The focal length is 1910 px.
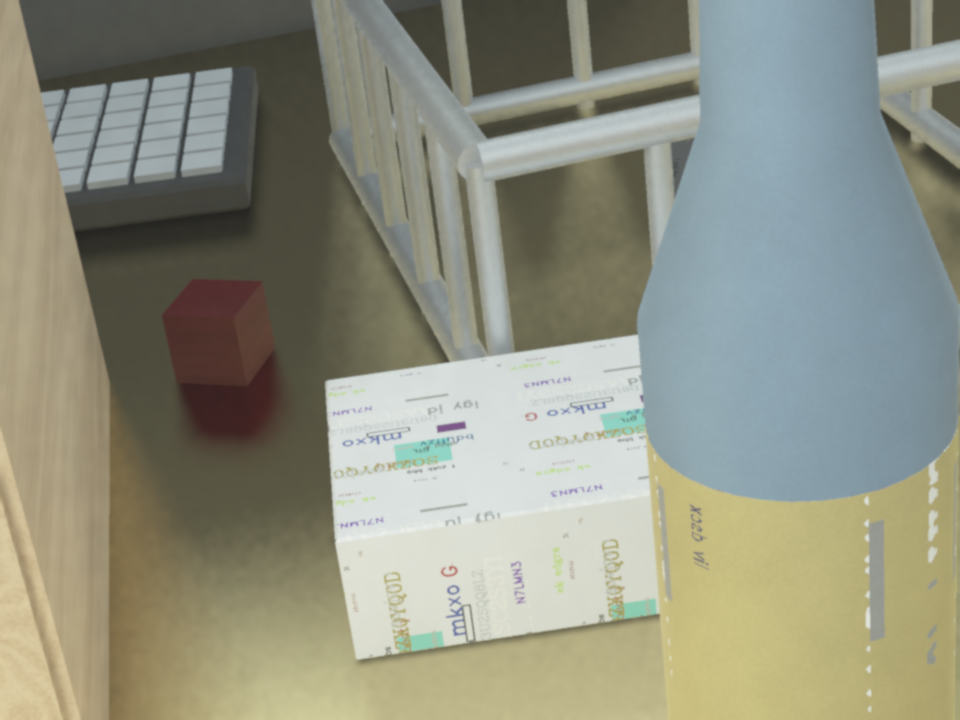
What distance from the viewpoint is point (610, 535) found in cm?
49.5

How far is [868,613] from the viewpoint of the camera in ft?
1.182

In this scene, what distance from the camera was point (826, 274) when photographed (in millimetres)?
332

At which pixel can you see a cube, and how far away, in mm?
(218,332), 634 mm

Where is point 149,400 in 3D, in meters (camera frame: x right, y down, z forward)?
(-0.111, 0.014, 0.641)

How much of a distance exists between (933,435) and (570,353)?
0.705 feet

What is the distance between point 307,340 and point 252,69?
244 millimetres

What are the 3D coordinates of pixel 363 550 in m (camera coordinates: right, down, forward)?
(-0.030, 0.049, 0.490)

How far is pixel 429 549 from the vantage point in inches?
19.36

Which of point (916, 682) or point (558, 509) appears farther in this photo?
point (558, 509)

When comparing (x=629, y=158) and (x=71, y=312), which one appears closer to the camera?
(x=71, y=312)

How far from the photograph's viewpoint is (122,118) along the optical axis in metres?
0.824

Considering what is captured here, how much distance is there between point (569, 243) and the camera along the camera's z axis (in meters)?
0.709

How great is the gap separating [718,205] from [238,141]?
48.4 centimetres

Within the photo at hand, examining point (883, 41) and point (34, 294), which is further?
point (883, 41)

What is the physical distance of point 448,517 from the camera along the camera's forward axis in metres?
0.491

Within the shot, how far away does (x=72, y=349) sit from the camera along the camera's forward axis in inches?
22.24

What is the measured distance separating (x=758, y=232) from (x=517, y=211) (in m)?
0.408
